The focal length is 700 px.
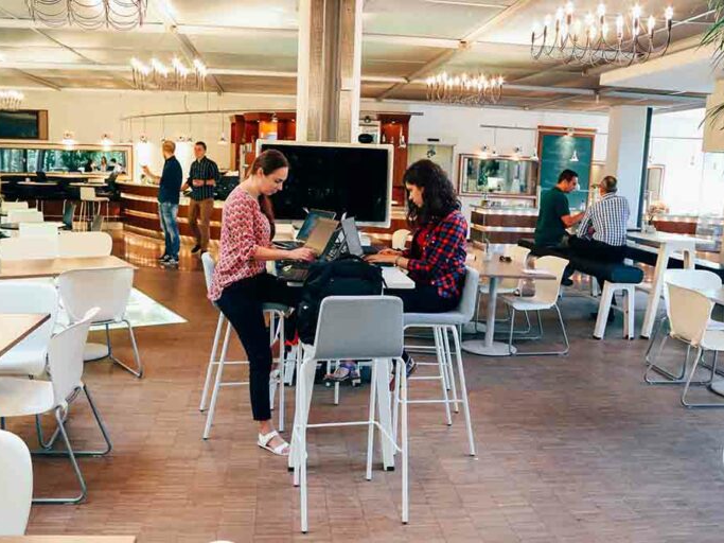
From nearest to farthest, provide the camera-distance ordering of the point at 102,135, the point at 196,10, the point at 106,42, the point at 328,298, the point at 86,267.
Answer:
the point at 328,298, the point at 86,267, the point at 196,10, the point at 106,42, the point at 102,135

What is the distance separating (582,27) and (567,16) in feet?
7.37

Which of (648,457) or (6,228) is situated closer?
(648,457)

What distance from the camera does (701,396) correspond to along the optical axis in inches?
208

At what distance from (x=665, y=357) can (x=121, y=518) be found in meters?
4.99

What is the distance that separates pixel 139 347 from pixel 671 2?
5848mm

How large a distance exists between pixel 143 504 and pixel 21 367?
1099 mm

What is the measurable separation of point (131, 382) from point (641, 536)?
346cm

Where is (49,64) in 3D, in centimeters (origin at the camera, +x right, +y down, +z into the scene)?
(-523, -347, 1160)

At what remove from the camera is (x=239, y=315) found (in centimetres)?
356

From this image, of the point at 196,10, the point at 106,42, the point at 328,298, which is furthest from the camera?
the point at 106,42

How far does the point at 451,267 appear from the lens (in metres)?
3.80

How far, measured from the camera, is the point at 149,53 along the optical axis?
33.9ft

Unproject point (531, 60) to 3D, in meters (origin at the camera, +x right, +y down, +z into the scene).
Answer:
(2.38, -2.95, 9.83)

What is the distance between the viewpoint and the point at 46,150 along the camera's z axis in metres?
16.8

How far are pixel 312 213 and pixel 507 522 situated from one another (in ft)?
7.55

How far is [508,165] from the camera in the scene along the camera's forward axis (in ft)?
54.2

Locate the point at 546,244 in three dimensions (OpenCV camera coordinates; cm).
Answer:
(223, -33, 848)

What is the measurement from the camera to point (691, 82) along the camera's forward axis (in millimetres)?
8235

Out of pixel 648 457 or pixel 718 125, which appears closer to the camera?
pixel 648 457

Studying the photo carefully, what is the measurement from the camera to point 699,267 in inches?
293

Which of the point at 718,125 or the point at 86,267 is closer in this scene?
the point at 86,267

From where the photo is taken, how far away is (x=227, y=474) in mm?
3581
